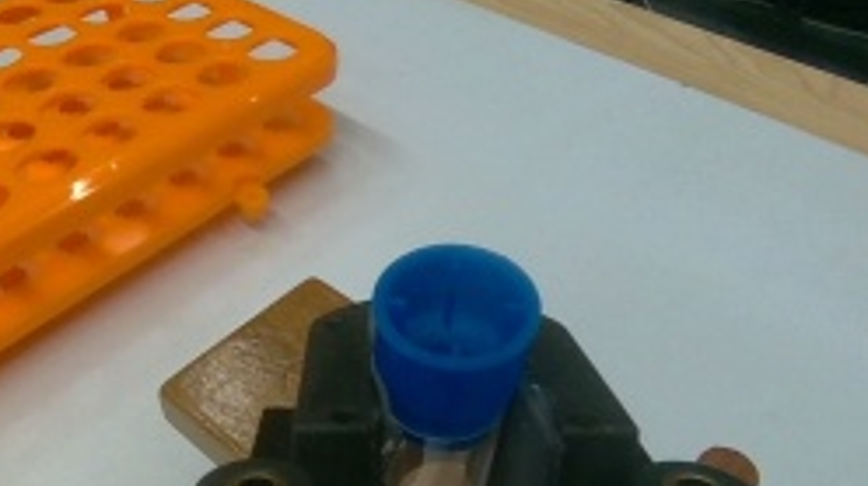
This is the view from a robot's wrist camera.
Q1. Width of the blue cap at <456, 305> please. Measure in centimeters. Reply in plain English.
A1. Measured across, the blue cap at <456, 305> comes to 1.5 cm.

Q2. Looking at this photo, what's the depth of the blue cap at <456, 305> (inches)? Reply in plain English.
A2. Measured from the camera, the blue cap at <456, 305> is 3.2 in away.

